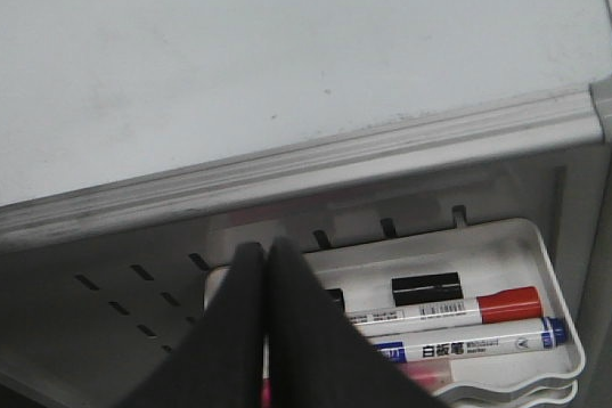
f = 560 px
range to the marker seen at [535, 334] from gripper tips: 0.234 m
